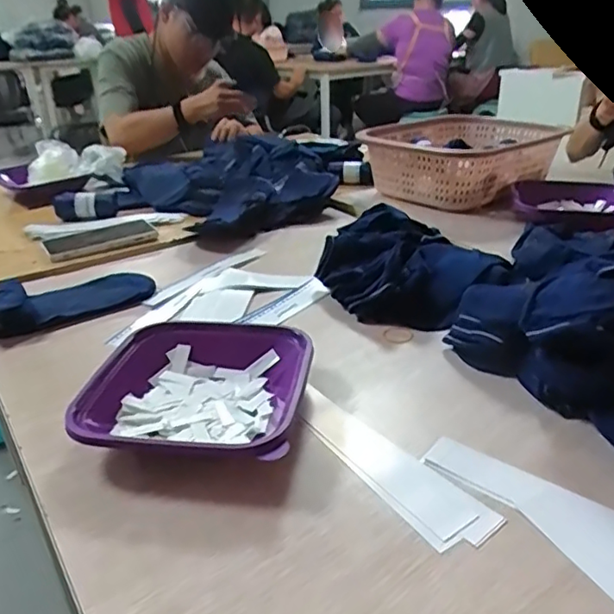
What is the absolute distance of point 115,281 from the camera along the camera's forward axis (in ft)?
2.525

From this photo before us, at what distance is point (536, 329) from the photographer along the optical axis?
48.6 centimetres

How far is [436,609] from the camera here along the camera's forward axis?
1.128 feet

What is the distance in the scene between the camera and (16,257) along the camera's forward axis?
97.1 centimetres

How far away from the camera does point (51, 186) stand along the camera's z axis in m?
1.255

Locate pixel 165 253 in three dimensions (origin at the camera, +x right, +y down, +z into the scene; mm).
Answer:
(-227, -86, 918)

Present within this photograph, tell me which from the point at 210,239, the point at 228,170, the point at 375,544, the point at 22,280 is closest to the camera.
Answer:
the point at 375,544

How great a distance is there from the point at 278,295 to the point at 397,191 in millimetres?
419

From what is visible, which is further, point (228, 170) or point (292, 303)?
point (228, 170)

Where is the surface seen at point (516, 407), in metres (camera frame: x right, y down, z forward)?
(0.188, 0.090, 0.516)

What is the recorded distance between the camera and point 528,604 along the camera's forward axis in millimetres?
346

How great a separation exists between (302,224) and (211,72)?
102.4cm

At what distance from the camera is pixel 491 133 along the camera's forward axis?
3.984 ft

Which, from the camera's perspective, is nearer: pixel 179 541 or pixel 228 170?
pixel 179 541

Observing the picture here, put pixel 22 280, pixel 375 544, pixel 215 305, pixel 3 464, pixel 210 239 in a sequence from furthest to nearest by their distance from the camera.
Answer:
pixel 3 464, pixel 210 239, pixel 22 280, pixel 215 305, pixel 375 544

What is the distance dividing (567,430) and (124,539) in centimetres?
35.9

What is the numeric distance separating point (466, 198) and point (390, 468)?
0.618 meters

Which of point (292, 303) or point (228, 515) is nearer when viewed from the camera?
point (228, 515)

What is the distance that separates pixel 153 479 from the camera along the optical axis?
42.7cm

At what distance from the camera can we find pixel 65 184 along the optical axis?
1254 millimetres

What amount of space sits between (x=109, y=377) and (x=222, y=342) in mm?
116

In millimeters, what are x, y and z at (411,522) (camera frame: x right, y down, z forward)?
(73, 151, 402)

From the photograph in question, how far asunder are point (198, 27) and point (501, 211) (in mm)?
974
